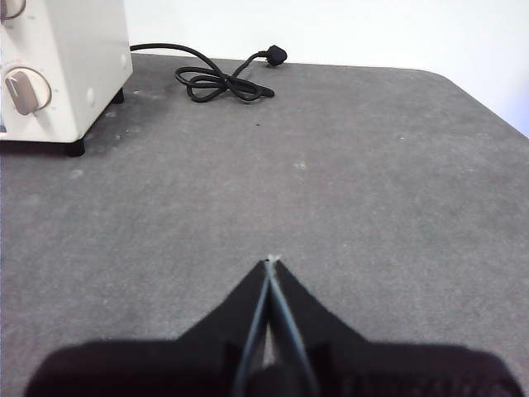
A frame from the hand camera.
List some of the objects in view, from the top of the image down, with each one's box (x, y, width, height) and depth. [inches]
1. white toaster oven: [0, 0, 132, 155], 12.7 in
2. black power cord: [131, 43, 156, 60], 21.9 in

